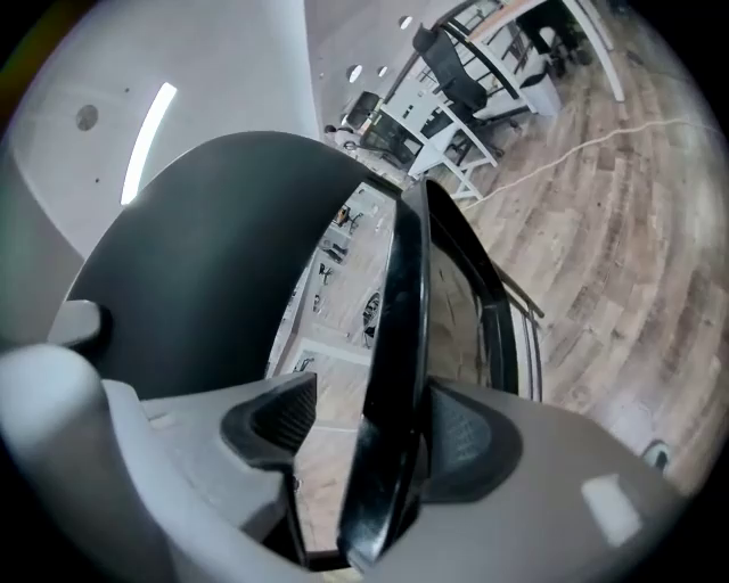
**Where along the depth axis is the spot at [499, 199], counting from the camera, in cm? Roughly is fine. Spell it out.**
eighty-five centimetres

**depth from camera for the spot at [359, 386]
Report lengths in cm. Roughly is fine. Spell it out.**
one hundred fifty-eight centimetres

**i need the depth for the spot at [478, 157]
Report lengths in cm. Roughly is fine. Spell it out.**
one hundred nine centimetres

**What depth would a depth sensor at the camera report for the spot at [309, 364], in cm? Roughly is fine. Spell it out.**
three hundred nineteen centimetres

